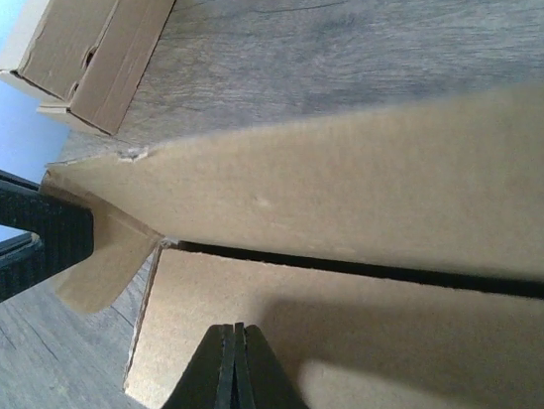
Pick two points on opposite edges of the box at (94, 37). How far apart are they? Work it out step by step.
Actual size ≈ 12.7 cm
Edge pixels: (24, 6), (147, 61)
Size in pixels = √((147 − 24)² + (61 − 6)²) = 135 px
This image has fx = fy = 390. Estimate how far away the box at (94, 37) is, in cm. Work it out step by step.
Depth = focal length × actual size / size in pixels = 390 × 12.7 / 135 = 36.7 cm
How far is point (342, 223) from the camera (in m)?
0.082
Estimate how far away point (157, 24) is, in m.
0.401
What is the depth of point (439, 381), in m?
0.073
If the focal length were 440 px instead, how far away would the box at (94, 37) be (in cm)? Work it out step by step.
Depth = focal length × actual size / size in pixels = 440 × 12.7 / 135 = 41.4 cm
